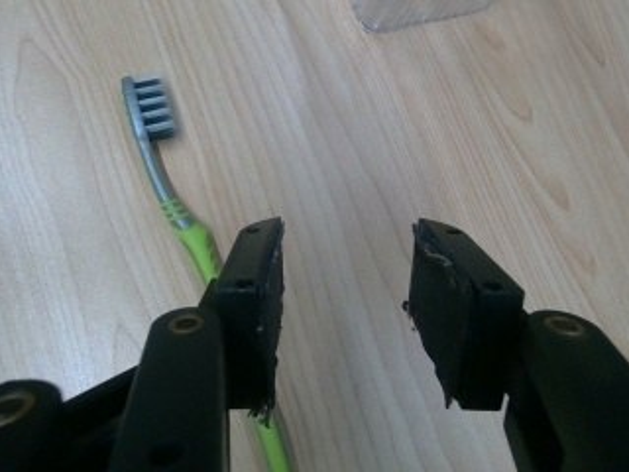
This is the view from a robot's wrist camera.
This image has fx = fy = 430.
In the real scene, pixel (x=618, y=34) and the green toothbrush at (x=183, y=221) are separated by 270 millimeters, point to point.
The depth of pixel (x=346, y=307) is 191 millimeters.
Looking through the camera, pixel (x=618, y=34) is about 253 millimeters away.
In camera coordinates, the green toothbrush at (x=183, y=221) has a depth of 171 millimeters.
